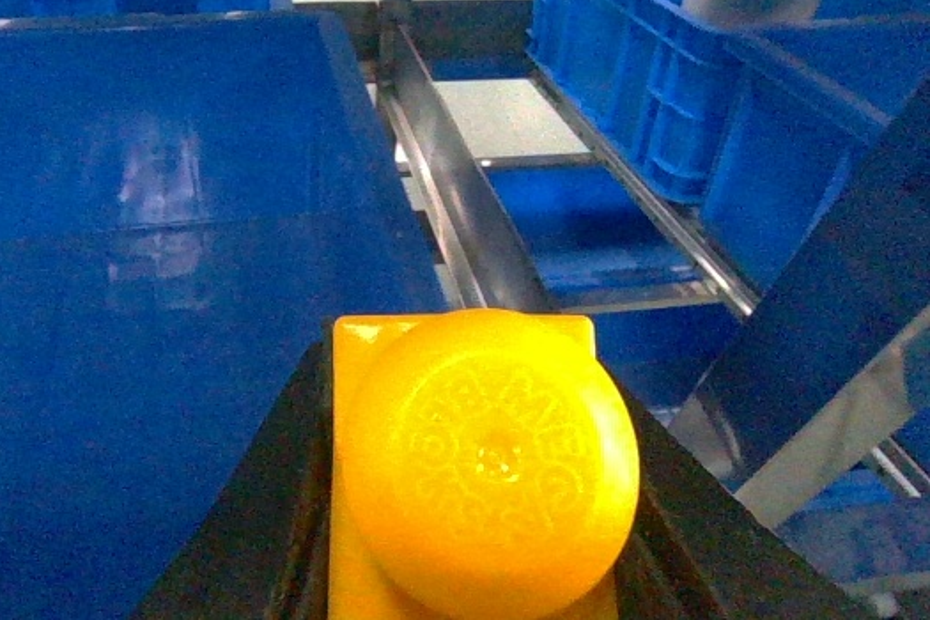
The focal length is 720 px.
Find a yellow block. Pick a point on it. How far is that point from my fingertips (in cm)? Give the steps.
Where the fingertips would meet: at (437, 372), depth ≈ 10.0 cm
Yellow block: at (488, 465), depth ≈ 6.3 cm
Ahead = object depth - fingertip depth = 6.3 - 10.0 = -3.7 cm
Right of the fingertips ≈ 0.1 cm
Down from the fingertips ≈ 0.0 cm
Straight-line distance = √(ahead² + right² + down²) = √((-3.7)² + 0.1² + 0.0²) = 3.7 cm
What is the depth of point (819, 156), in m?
0.475
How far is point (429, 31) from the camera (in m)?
0.981
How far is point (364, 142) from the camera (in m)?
0.371
